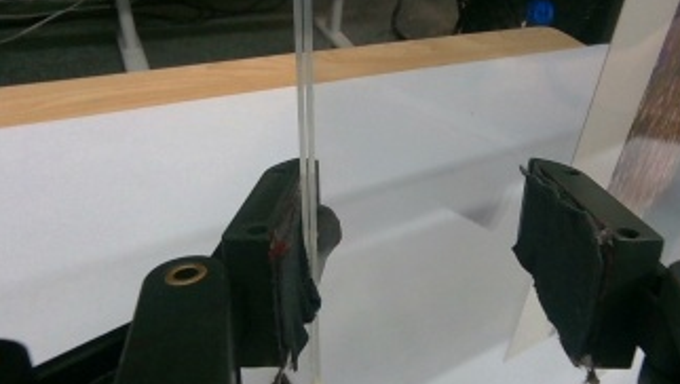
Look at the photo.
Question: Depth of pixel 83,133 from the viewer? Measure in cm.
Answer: It's roughly 31 cm from the lens.

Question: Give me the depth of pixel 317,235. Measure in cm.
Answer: Roughly 9 cm.

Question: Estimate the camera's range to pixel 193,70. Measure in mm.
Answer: It's about 422 mm away.

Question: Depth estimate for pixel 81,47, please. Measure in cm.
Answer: Looks like 161 cm.

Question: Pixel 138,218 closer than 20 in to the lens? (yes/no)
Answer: Yes.

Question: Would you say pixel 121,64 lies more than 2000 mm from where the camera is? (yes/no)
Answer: No.

